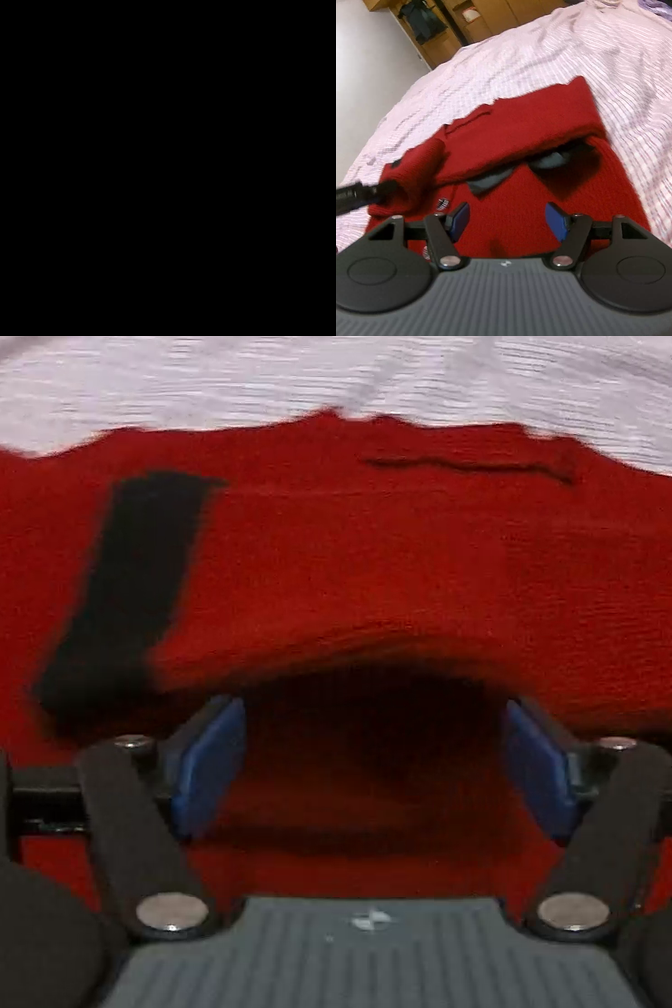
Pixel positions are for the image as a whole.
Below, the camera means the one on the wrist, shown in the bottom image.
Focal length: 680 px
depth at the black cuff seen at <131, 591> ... 220mm
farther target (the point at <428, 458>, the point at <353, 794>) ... the point at <428, 458>
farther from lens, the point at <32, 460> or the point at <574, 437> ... the point at <574, 437>
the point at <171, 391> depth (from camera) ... 339mm
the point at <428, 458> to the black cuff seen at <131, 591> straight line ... 182mm
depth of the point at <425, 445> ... 338mm
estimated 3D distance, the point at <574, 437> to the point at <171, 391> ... 239mm
